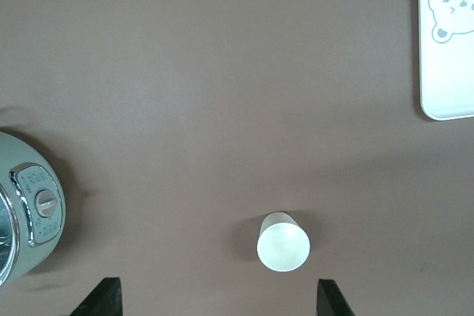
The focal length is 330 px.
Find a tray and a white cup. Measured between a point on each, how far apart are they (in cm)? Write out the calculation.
Tray: at (465, 0), depth ≈ 49.1 cm
White cup: at (284, 244), depth ≈ 47.8 cm
Offset in the image plane ≈ 45.1 cm
Depth offset = 49.1 − 47.8 = 1.3 cm
Straight-line distance = √(offset in the image plane² + depth offset²) = √(45.1² + 1.3²) = 45.1 cm
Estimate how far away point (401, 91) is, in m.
0.52
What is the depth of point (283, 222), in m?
0.48
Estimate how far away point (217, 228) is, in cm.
57.2
